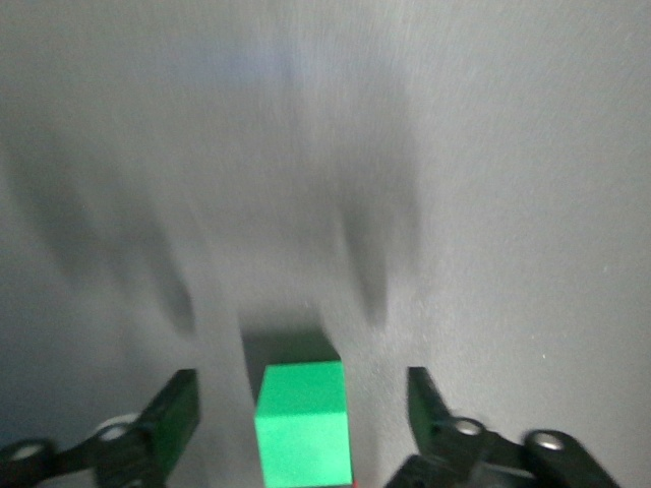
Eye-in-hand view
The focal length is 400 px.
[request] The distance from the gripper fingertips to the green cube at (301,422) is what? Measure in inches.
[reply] 0.8 in
